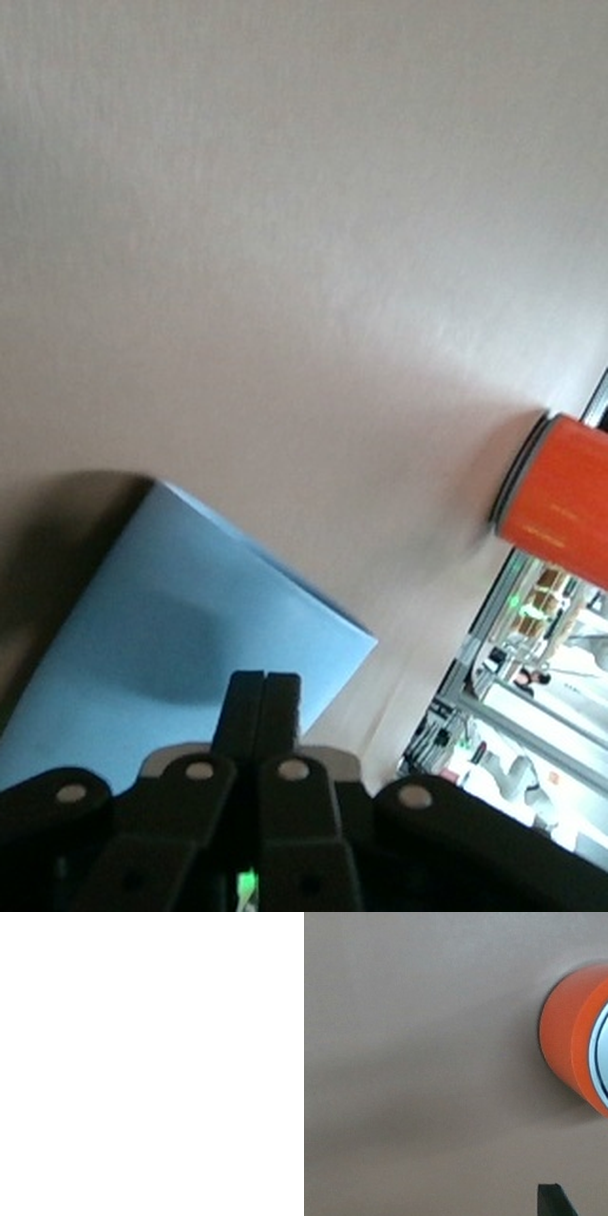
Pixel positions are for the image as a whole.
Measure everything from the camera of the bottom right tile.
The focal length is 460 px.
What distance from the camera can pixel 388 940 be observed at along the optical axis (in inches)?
24.37

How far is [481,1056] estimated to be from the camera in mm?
654

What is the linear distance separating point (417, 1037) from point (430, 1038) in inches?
0.73

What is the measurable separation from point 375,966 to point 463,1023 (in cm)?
14.7

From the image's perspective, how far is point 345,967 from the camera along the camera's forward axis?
0.626 m

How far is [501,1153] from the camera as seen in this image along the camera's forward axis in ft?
2.244

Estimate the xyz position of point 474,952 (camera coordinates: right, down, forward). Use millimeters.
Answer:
(25, -154, 623)

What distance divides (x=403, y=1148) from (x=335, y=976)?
0.884 ft

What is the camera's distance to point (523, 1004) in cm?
63.9

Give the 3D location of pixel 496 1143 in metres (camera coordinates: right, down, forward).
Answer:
(0.058, 0.115, 0.681)

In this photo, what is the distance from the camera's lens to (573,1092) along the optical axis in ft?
2.184

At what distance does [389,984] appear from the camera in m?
0.632

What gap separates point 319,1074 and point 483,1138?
0.842 ft

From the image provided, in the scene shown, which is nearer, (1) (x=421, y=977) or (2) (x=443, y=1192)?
(1) (x=421, y=977)

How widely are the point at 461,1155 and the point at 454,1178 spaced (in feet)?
0.126

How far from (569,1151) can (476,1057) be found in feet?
0.640

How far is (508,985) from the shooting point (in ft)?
2.077

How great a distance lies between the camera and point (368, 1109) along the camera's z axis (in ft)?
2.198

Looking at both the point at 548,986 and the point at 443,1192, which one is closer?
the point at 548,986

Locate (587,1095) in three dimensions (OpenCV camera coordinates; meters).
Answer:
(0.135, 0.031, 0.479)

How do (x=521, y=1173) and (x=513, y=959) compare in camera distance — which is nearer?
(x=513, y=959)
